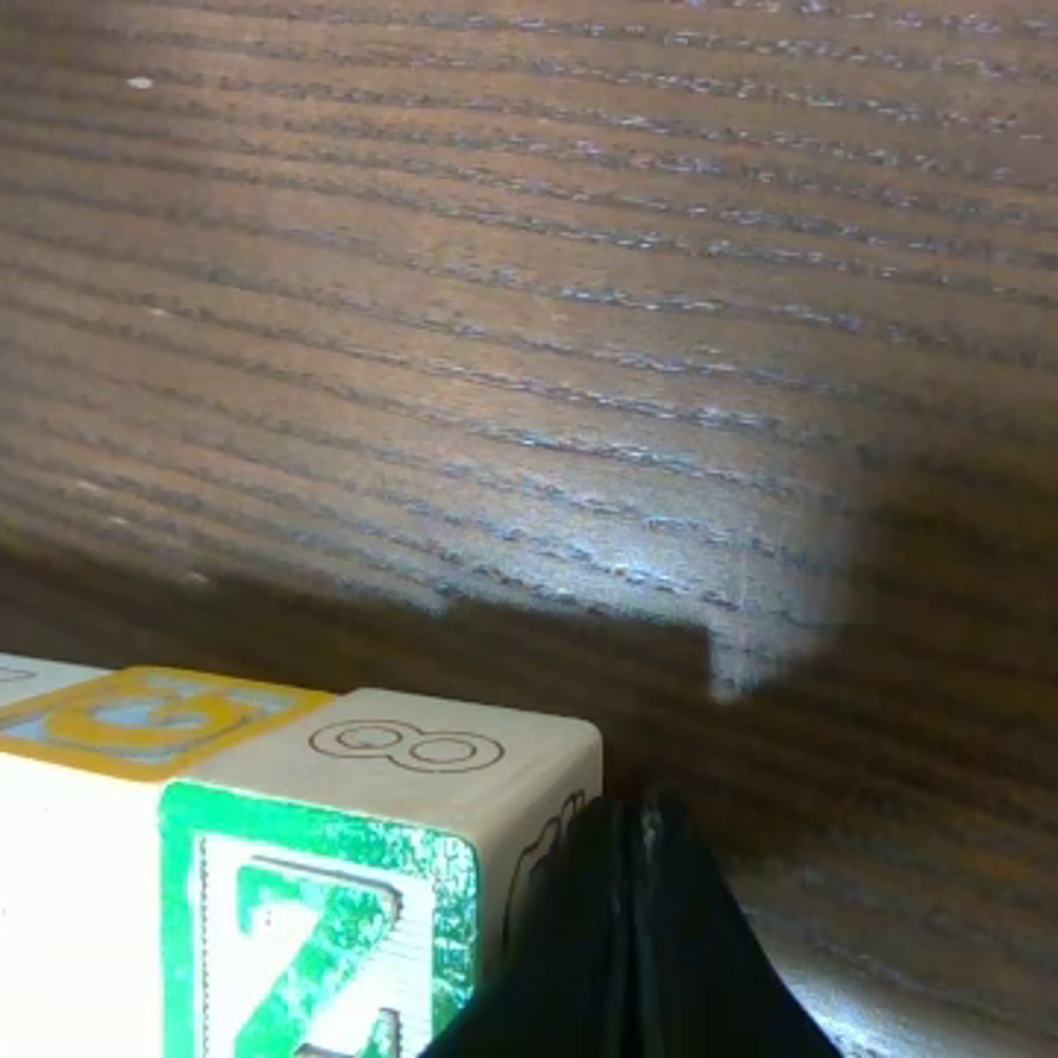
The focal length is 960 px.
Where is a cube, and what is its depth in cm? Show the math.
Position in the image: (365, 827)
Endpoints: (163, 874), (530, 874)
Span in the image = 530 − 163 = 367 px
Physical span ≈ 3.2 cm
Distance = focal length × physical span ÷ span in the image = 960 × 3.2 ÷ 367 = 8.4 cm
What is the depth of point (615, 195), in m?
0.094
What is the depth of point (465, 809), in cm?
7.8
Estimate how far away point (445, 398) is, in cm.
10.1
